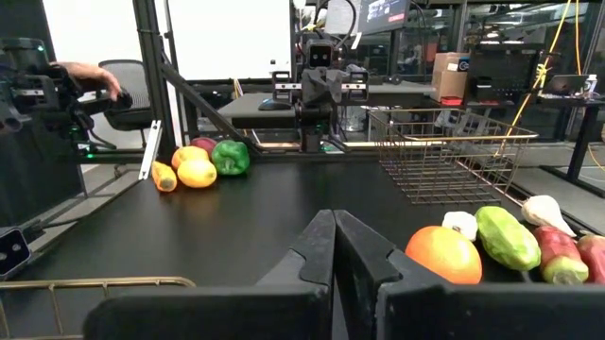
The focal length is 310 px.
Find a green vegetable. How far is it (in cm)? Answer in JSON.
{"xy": [509, 241], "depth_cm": 35.1}
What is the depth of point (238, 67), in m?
1.40
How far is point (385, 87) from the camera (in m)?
1.14
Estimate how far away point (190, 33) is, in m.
1.36
